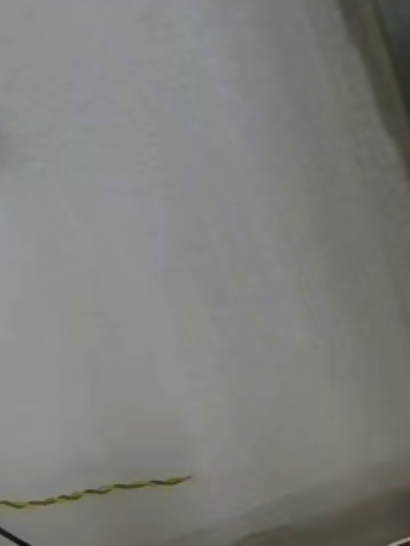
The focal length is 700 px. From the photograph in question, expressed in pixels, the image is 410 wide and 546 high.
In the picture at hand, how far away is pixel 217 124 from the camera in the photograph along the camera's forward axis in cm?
22.4

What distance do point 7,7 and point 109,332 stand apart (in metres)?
0.102

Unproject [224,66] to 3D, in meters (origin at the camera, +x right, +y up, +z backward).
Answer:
(0.006, 0.063, -0.222)

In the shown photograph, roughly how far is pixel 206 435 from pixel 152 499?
0.030 m

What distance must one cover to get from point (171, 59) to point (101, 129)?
0.030m

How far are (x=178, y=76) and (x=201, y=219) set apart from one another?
0.044 meters

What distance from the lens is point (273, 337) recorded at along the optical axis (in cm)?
23.1

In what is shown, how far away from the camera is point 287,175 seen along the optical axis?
22.6 cm

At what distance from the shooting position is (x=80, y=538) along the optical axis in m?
0.237

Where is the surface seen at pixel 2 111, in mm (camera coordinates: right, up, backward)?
(-61, 48, -222)

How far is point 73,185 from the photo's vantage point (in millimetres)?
224

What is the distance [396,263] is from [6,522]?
6.28 inches

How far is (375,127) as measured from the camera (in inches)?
8.87

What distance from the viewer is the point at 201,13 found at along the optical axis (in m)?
0.220

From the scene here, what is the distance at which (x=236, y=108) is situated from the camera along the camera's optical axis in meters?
0.223

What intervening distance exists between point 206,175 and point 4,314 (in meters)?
0.079

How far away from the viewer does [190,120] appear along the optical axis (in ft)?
0.732

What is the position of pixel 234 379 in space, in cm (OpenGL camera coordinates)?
(1.0, -3.6, -23.2)
